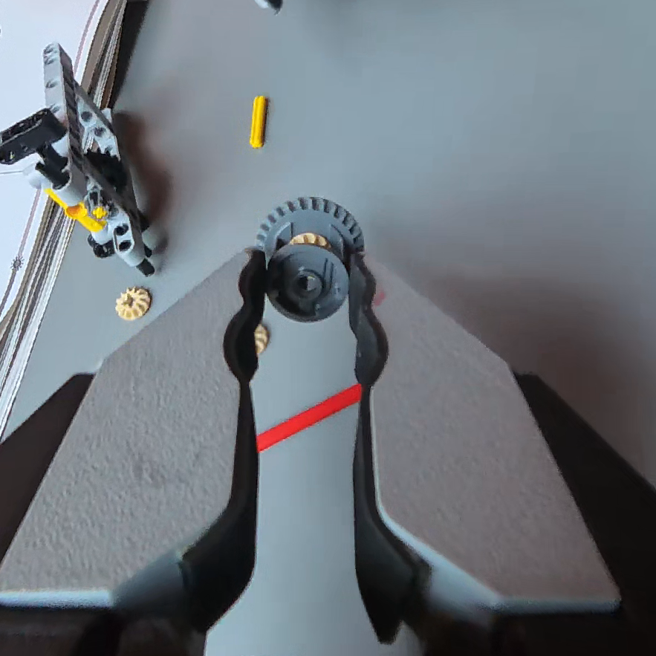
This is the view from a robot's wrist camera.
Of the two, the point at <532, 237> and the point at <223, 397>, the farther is the point at <532, 237>.
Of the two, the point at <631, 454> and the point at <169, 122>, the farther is the point at <169, 122>.
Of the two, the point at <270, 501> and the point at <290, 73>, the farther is the point at <290, 73>.
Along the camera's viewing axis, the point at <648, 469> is 158 mm out.
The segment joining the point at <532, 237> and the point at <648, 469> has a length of 75 mm.
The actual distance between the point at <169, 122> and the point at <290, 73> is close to 54 mm.
